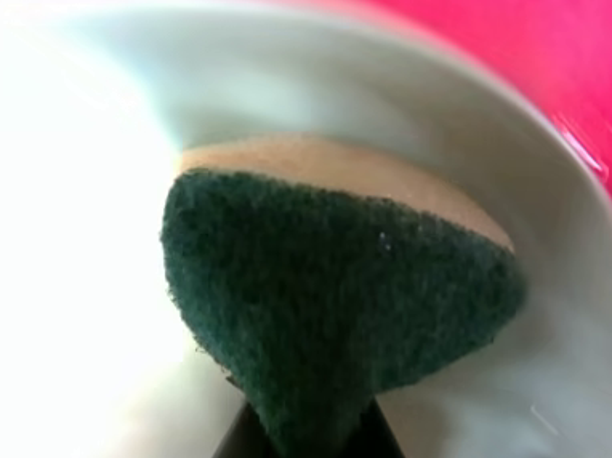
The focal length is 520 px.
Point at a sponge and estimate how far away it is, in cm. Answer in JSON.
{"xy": [340, 292], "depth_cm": 6.9}
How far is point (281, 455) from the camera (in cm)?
7.4
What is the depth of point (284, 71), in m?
0.08
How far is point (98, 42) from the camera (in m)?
0.07
